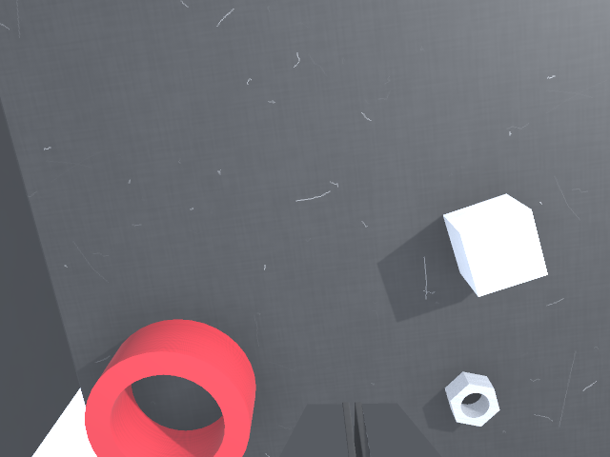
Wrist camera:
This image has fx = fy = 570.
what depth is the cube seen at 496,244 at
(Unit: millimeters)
345 mm
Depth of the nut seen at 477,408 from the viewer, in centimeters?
41.8 cm
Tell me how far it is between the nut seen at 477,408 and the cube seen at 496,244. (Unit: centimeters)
14.4 cm
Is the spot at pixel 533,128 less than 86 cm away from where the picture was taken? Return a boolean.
True
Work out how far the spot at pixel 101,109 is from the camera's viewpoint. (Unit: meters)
0.366 m
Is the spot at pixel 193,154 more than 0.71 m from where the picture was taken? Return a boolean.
False
